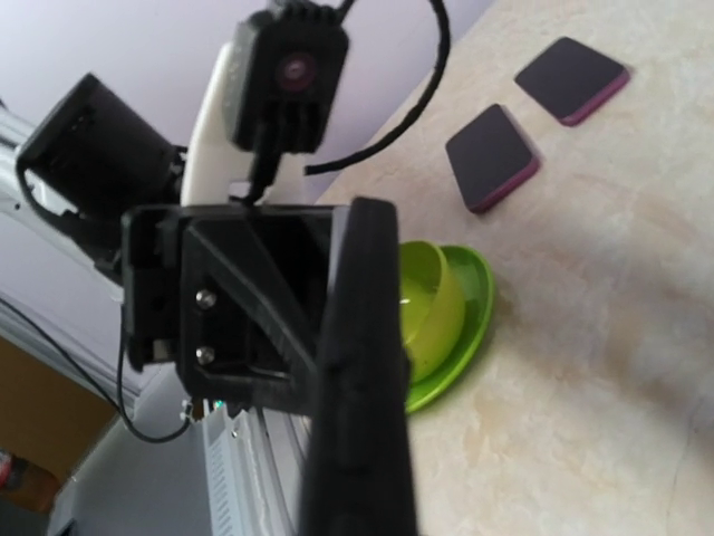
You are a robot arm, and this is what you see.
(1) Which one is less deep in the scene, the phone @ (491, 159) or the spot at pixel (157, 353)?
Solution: spot at pixel (157, 353)
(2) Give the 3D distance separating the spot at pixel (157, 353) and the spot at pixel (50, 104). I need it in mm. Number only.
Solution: 634
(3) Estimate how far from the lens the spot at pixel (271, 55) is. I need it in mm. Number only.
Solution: 176
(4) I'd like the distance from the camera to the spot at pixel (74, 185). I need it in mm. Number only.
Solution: 239
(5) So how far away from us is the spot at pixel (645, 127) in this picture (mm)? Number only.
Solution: 378
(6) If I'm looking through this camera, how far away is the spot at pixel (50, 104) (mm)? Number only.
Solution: 692
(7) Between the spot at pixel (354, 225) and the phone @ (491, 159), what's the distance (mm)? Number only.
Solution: 398
